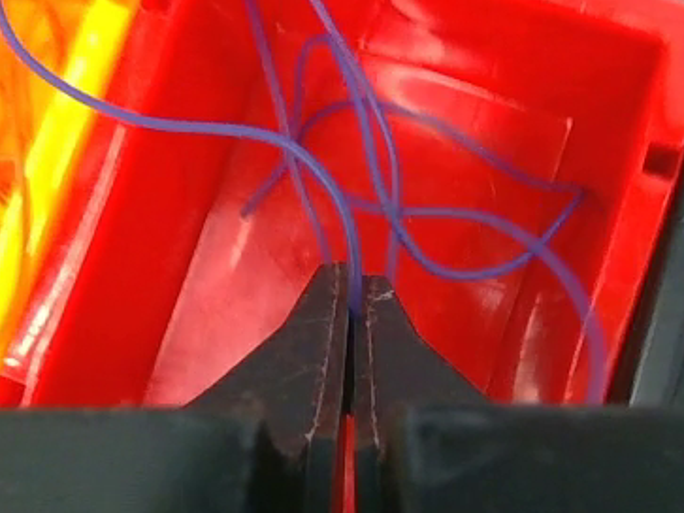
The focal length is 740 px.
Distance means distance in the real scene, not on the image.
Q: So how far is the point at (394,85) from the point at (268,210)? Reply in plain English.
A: Taking depth into account, the point at (394,85) and the point at (268,210) are 5.4 cm apart.
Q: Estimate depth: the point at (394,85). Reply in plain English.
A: Along the camera's viewing axis, the point at (394,85) is 22.3 cm out.
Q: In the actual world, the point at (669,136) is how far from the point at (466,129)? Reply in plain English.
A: The vector from the point at (669,136) to the point at (466,129) has a length of 8.1 cm.
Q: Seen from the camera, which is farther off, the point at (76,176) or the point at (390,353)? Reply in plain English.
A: Given the point at (76,176) and the point at (390,353), the farther one from the lens is the point at (76,176).
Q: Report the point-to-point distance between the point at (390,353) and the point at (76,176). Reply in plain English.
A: Between the point at (390,353) and the point at (76,176), the distance is 9.1 cm.
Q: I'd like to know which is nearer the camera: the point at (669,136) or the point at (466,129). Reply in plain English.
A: Of the point at (669,136) and the point at (466,129), the shallower in depth is the point at (669,136).
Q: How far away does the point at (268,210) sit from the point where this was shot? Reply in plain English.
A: The z-distance from the camera to the point at (268,210) is 22.6 cm.
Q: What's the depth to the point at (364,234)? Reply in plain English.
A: The point at (364,234) lies at roughly 22.5 cm from the camera.
